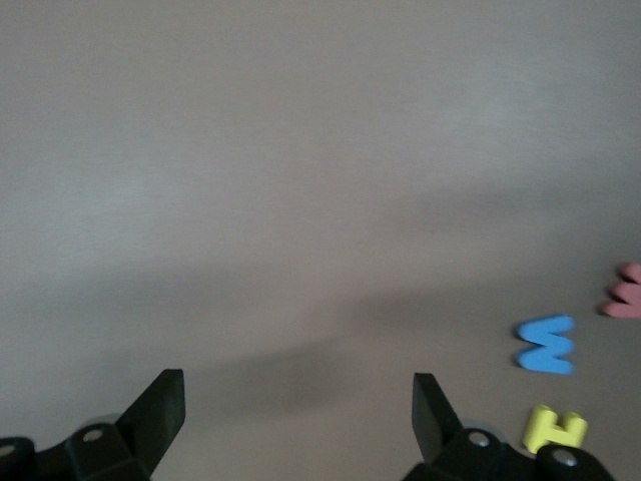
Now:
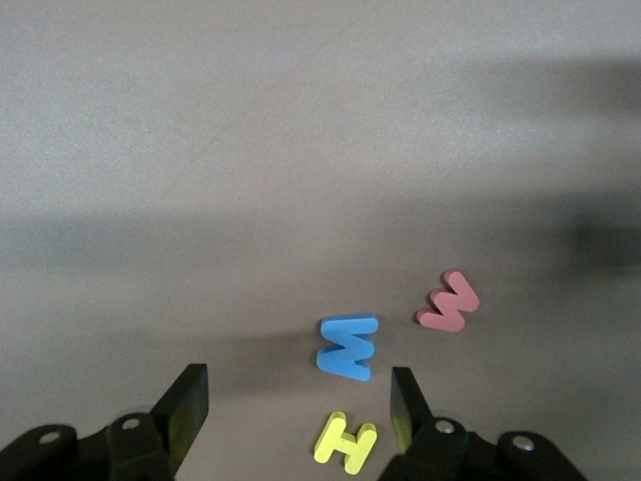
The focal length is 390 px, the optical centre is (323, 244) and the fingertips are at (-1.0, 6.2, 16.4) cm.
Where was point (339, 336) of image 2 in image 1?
[536, 336]
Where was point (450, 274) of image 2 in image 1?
[627, 266]
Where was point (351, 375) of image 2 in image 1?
[553, 370]
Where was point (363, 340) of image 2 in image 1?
[559, 337]
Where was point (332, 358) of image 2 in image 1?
[534, 356]
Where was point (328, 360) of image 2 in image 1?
[530, 358]
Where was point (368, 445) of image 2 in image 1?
[578, 432]
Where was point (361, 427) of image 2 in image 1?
[564, 416]
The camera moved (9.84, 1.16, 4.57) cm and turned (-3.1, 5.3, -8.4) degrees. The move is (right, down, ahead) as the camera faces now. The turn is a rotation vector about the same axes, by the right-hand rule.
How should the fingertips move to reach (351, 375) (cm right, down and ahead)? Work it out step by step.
Match in image 1: (553, 370)
Lens distortion: small
With the camera's turn undone = (553, 370) rotated by (3.1, -5.3, 8.4) degrees = (486, 370)
Disparity in x = 486 - 351 = 135 px
Pixels from centre = 486 - 323 = 163 px
Depth = (focal length · move right - pixels from centre · move ahead) / disparity = (390 · 9.84 - 163 · 4.57) / 135 = (3837.6 - 744.91) / 135 = 3092.69 / 135 = 22.9 cm
Right of the camera = (x - centre x) · depth / focal length = (351 - 323) · 22.9 / 390 = 1.6 cm
Down from the camera = (y - centre y) · depth / focal length = (375 - 244) · 22.9 / 390 = 7.7 cm
Offset = (right, down, depth) - fingertips = (1.6, 7.7, 22.9) - (-1.0, 6.2, 16.4) = (2.6, 1.5, 6.5) cm
Would closing now pinch that exact spot? no
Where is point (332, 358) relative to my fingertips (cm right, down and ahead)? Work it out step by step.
Match in image 1: (534, 356)
Lens distortion: small
With the camera's turn undone = (534, 356) rotated by (3.1, -5.3, 8.4) degrees = (471, 355)
Disparity in x = 471 - 332 = 139 px
Pixels from centre = 471 - 323 = 148 px
Depth = (focal length · move right - pixels from centre · move ahead) / disparity = (390 · 9.84 - 148 · 4.57) / 139 = (3837.6 - 676.36) / 139 = 3161.24 / 139 = 22.7 cm
Right of the camera = (x - centre x) · depth / focal length = (332 - 323) · 22.7 / 390 = 0.5 cm
Down from the camera = (y - centre y) · depth / focal length = (358 - 244) · 22.7 / 390 = 6.6 cm
Offset = (right, down, depth) - fingertips = (0.5, 6.6, 22.7) - (-1.0, 6.2, 16.4) = (1.5, 0.4, 6.3) cm
Would closing now pinch that exact spot? no
